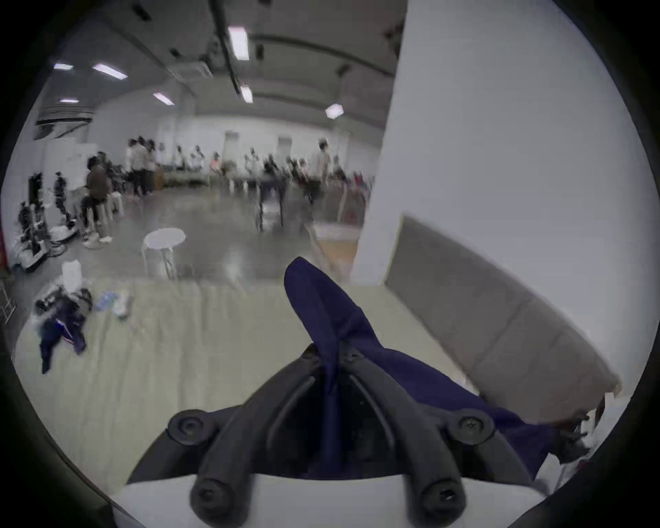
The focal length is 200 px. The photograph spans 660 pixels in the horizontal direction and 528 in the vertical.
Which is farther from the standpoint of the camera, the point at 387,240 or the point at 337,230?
the point at 337,230

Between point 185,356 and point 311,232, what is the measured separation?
2875 mm

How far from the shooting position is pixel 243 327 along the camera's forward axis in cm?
58.6

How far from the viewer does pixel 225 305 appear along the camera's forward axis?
652 millimetres

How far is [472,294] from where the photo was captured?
554 millimetres

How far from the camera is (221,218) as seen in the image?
301.8cm

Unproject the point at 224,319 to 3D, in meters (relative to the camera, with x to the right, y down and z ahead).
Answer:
(-0.363, 0.188, 0.592)

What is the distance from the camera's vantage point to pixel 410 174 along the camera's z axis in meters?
0.964

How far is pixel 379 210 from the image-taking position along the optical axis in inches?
49.09

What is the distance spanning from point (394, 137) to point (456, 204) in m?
0.692

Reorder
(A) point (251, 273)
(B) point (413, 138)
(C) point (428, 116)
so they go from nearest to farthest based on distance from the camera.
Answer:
(C) point (428, 116) → (B) point (413, 138) → (A) point (251, 273)

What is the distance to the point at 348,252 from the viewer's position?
2668 millimetres

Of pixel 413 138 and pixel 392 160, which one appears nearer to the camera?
pixel 413 138

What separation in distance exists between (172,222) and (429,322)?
11.817 ft

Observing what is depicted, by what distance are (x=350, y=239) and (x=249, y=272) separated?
1862 millimetres

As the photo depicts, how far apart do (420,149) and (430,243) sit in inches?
21.83

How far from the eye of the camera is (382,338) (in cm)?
68.5

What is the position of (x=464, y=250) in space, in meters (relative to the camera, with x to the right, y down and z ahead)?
(0.492, -0.052, 0.610)

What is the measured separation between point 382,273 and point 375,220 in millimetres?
366

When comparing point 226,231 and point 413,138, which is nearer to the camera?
point 413,138

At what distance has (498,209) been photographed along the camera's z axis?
0.520m

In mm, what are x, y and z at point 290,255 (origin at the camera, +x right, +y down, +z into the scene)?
(-486, -114, 2324)

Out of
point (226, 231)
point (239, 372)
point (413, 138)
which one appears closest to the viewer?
point (239, 372)
